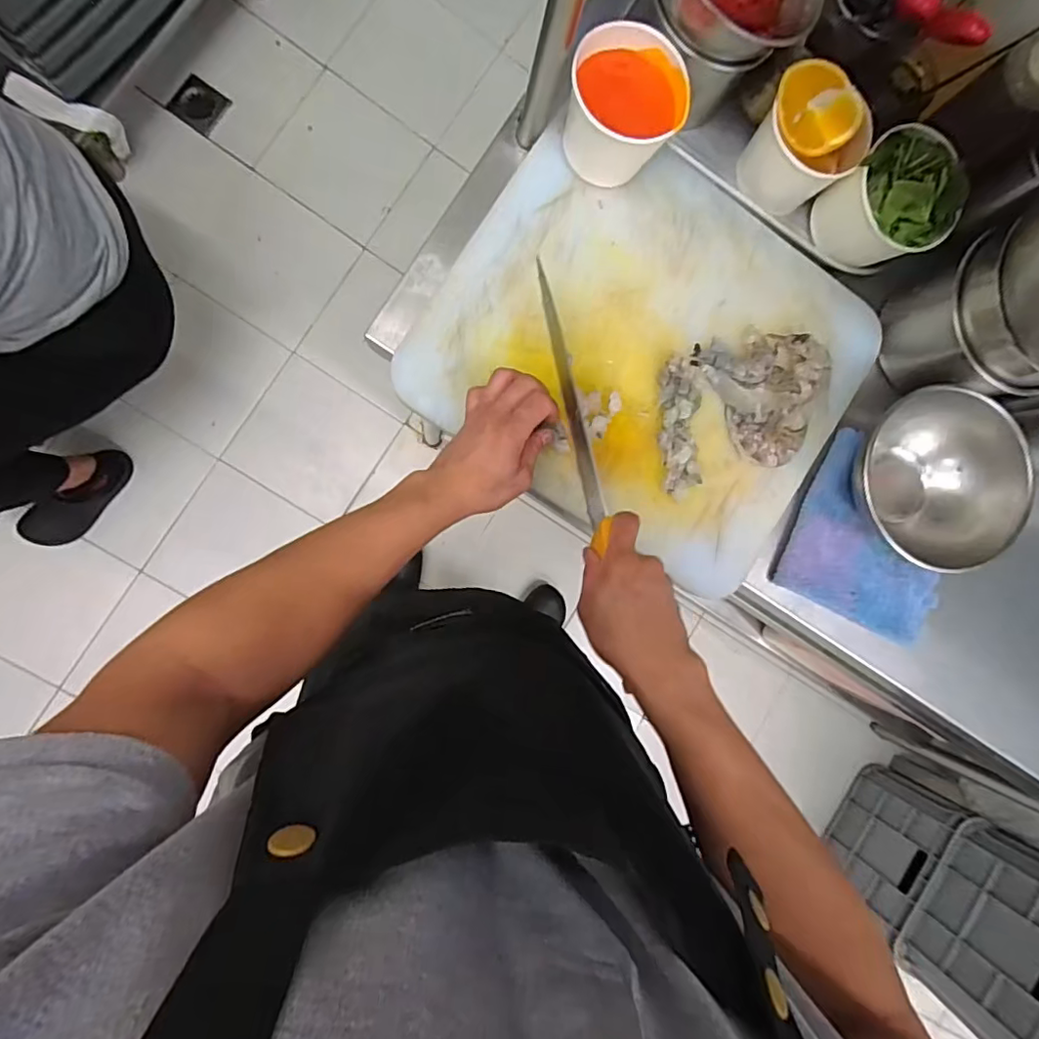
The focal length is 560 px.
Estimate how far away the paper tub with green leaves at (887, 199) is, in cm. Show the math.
Opposite edges: (824, 263), (951, 144)
Physical size ~ 16.4 cm
Size in the image = sqrt((951 - 824)**2 + (263 - 144)**2) = 174 px
Distance = focal length * physical size / size in the image = 560 * 16.4 / 174 = 52.8 cm
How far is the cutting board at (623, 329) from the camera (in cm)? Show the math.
Opposite edges: (473, 235), (816, 459)
Physical size ~ 37.9 cm
Size in the image = sqrt((816 - 473)**2 + (459 - 235)**2) = 410 px
Distance = focal length * physical size / size in the image = 560 * 37.9 / 410 = 51.8 cm
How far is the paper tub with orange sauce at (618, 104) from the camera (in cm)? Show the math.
Opposite edges: (618, 20), (618, 187)
Physical size ~ 14.3 cm
Size in the image = 187 - 20 = 167 px
Distance = focal length * physical size / size in the image = 560 * 14.3 / 167 = 48.0 cm
